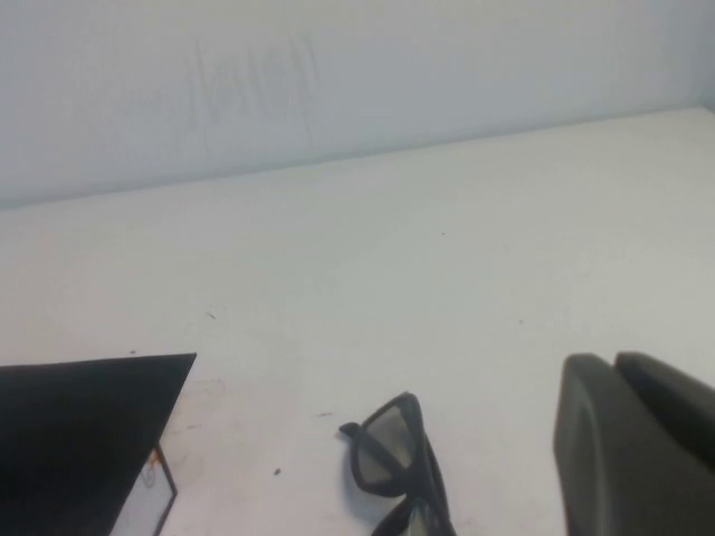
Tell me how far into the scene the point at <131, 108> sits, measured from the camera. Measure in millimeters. Maybe 725 mm.
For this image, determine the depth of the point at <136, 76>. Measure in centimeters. 70 cm or so.
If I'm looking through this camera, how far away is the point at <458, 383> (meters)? The point at <458, 383> sits about 0.39 m away.
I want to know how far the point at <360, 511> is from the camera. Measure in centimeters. 32 cm.
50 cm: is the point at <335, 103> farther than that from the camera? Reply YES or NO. YES.
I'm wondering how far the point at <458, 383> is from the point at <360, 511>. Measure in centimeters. Straight line: 11 cm.
